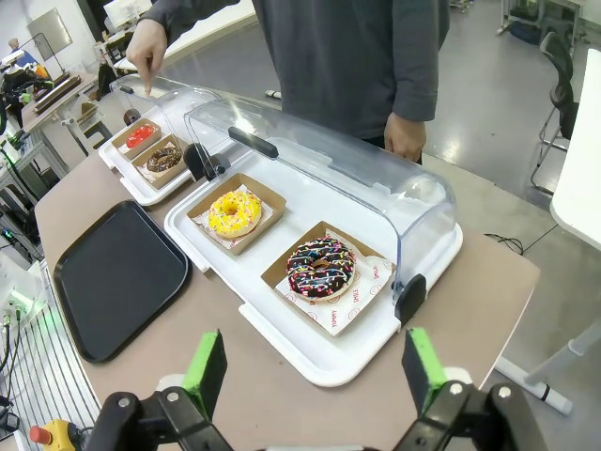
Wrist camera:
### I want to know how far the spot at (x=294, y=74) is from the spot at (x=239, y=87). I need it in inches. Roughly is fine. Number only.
92

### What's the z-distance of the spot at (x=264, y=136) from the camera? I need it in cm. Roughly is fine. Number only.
40

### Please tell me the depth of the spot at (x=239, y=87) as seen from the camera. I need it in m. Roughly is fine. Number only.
2.73

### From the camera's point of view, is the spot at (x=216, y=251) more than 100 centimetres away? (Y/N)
N

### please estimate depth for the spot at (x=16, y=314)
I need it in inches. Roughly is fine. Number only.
27

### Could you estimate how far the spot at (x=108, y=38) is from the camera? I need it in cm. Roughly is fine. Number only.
324

